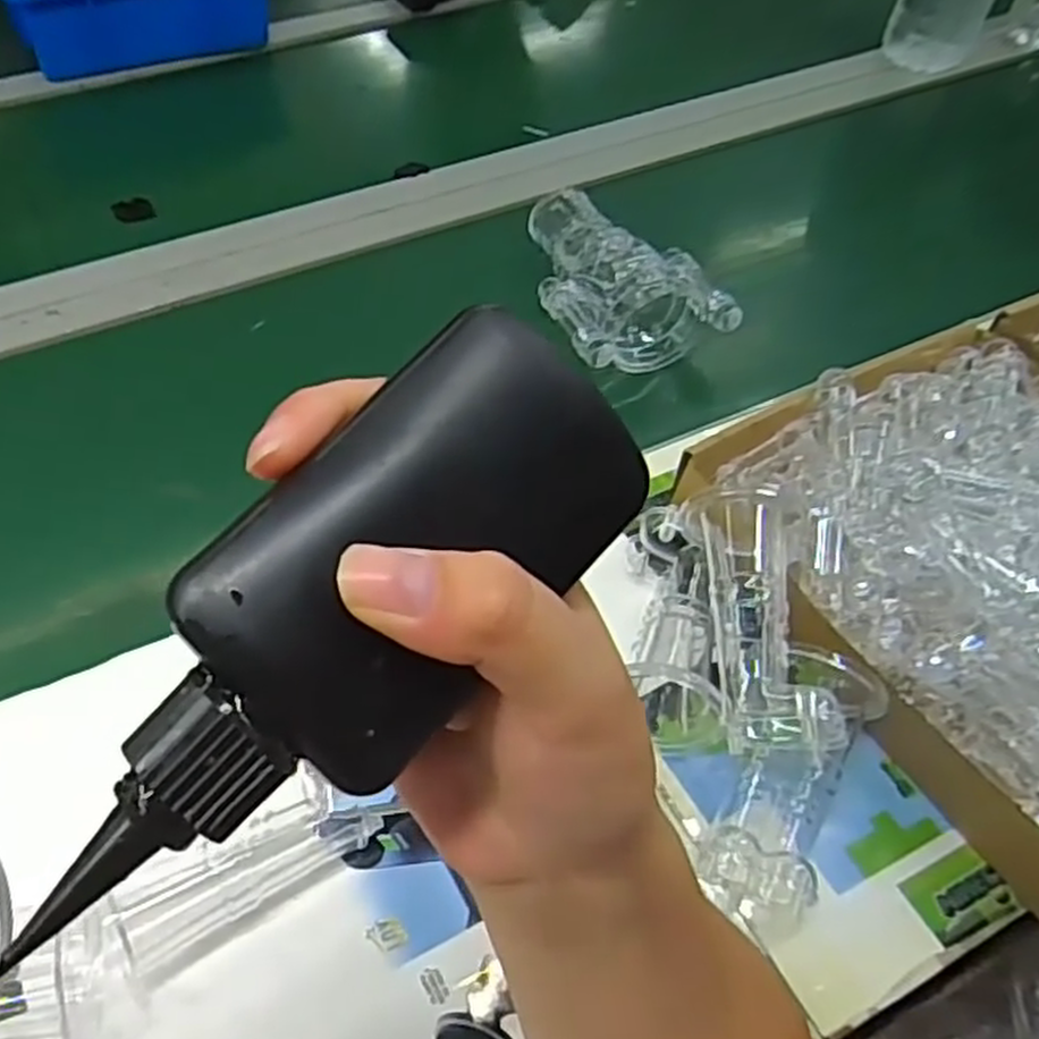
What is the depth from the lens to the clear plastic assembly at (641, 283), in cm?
71.1
